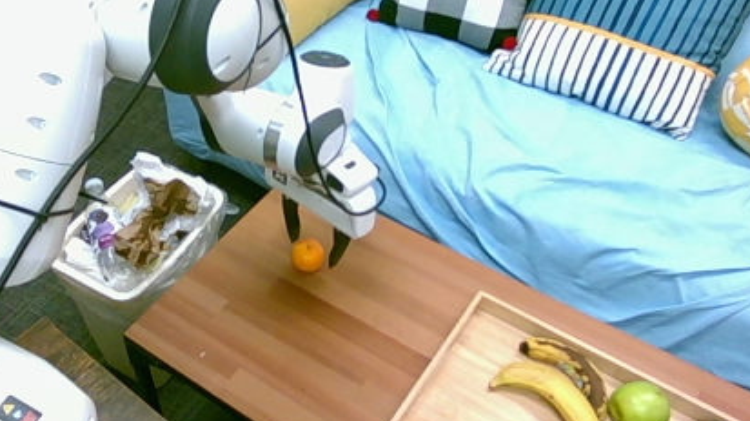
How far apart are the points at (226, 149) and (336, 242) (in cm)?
26.2
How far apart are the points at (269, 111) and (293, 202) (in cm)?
25.7
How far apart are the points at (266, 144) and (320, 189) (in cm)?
18.4
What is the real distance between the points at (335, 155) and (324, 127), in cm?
4.9
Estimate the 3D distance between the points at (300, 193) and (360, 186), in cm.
12.7
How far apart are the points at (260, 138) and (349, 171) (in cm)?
16.2
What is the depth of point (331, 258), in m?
1.155
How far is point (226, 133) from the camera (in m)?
0.935
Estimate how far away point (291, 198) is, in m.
1.156
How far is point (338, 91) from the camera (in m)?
0.947
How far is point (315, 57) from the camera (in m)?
0.962
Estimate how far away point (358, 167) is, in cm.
103.4
